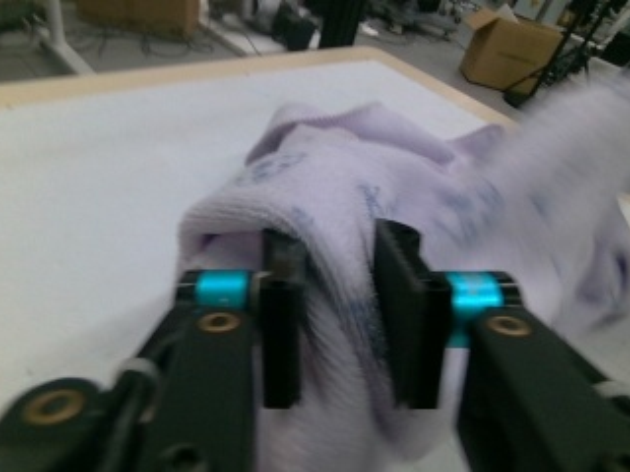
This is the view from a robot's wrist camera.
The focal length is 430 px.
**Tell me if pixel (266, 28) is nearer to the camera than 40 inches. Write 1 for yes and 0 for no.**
0

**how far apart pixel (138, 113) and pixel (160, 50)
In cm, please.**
188.9

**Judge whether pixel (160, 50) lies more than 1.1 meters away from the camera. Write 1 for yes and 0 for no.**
1

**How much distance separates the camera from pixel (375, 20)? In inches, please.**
123.8

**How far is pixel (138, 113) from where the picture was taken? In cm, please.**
31.0

